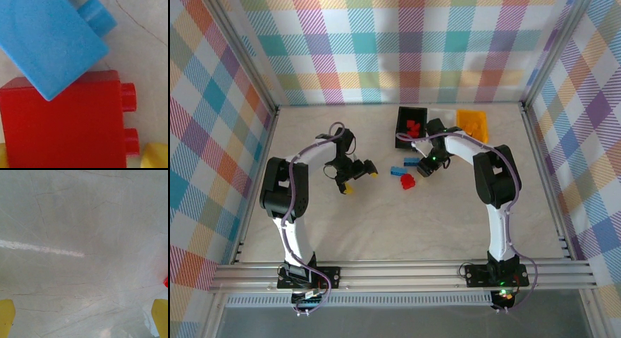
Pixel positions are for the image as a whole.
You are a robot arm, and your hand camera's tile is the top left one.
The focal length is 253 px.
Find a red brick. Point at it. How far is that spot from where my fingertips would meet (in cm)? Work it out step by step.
Where the fingertips would meet: at (79, 156), depth ≈ 9.3 cm
Red brick: at (65, 127), depth ≈ 7.7 cm
Ahead = object depth − fingertip depth = 7.7 − 9.3 = -1.6 cm
Right of the fingertips ≈ -0.4 cm
Down from the fingertips ≈ -1.5 cm
Total distance = √(ahead² + right² + down²) = √((-1.6)² + (-0.4)² + (-1.5)²) = 2.2 cm
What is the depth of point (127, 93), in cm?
7.8
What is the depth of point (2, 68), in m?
0.093
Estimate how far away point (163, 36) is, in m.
0.085
